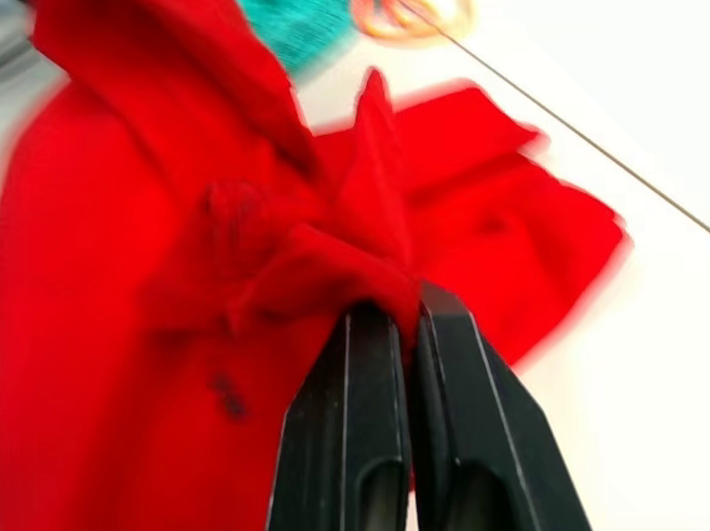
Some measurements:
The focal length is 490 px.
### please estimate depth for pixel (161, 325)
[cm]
16.2 cm

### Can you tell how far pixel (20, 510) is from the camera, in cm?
14.5 cm

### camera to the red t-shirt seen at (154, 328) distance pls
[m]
0.163 m

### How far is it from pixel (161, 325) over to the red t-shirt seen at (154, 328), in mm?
3 mm

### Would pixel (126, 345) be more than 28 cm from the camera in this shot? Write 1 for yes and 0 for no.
0

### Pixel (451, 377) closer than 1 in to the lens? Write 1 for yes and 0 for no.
0

